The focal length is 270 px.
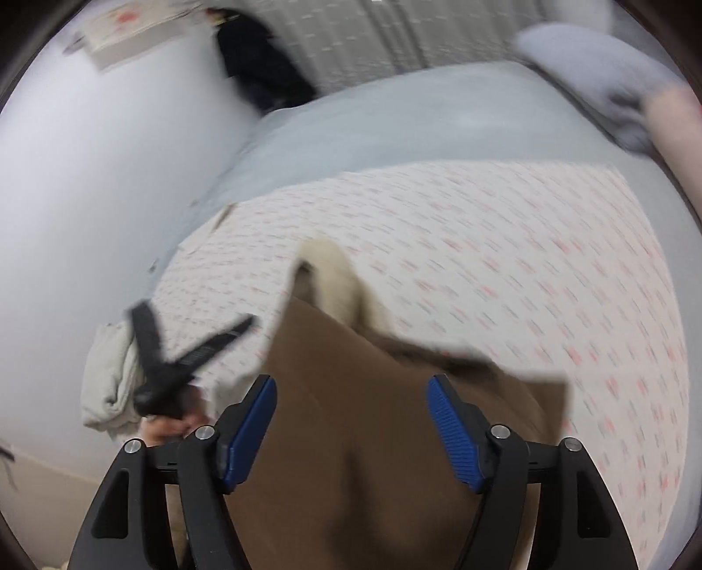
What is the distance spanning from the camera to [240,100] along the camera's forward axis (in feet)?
5.007

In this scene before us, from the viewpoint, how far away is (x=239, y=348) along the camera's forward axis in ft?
1.243

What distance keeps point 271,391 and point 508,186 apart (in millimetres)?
400

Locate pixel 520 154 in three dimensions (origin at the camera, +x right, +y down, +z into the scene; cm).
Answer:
(31.2, -27.0, 37.0)

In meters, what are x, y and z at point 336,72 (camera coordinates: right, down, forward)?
(-0.107, -1.636, 1.402)

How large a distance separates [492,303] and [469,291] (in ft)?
0.098

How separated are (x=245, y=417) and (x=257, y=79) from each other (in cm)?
217.2

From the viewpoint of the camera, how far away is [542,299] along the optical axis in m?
0.237

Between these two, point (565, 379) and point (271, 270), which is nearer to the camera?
point (565, 379)

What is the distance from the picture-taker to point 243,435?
7.4 centimetres

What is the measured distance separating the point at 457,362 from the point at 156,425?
30.1 cm

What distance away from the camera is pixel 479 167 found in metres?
0.365

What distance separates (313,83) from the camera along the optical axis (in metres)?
1.515

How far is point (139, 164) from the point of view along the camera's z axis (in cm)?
96.7

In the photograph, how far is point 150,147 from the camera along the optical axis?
1.004 meters

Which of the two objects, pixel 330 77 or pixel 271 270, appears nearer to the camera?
pixel 271 270

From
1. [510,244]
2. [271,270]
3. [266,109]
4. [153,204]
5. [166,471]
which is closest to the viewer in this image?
[166,471]

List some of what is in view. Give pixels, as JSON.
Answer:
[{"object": "collar", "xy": [333, 272]}, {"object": "coat", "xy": [360, 438]}]
